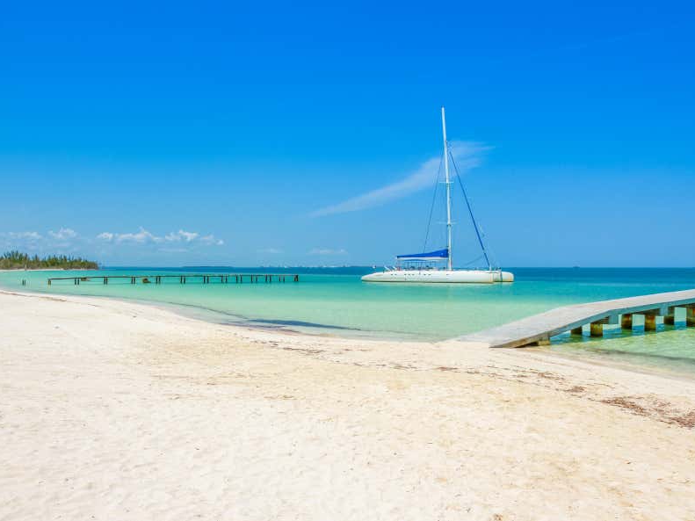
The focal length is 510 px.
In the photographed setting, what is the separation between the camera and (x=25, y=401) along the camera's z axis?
6.21m

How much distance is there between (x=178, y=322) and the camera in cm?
1890

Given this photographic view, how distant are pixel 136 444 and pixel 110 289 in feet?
152

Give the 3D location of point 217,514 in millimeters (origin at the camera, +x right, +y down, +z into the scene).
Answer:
(-981, 1915, 3849)

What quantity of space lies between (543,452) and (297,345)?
339 inches

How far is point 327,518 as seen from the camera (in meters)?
3.90

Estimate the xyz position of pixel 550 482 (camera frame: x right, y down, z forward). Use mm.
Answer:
(1859, 2041, 4784)

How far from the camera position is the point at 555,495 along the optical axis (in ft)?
14.8

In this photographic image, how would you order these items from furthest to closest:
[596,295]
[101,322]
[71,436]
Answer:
1. [596,295]
2. [101,322]
3. [71,436]

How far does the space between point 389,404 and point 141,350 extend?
6.34 metres

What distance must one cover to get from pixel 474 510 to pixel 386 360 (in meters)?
6.99

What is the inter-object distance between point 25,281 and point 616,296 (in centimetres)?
6024

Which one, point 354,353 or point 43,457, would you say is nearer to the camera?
point 43,457

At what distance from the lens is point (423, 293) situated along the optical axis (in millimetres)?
44670

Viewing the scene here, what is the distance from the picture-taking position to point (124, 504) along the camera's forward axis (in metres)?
3.89

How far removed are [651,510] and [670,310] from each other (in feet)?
66.2

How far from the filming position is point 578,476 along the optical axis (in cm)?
495

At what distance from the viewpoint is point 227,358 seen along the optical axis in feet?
35.2

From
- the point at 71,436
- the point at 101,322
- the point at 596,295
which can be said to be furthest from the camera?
the point at 596,295

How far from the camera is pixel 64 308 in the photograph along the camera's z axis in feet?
67.9

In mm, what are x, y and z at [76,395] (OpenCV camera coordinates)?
(-3598, 1796, 6708)

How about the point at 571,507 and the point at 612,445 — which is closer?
the point at 571,507

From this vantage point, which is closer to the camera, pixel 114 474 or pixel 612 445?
pixel 114 474
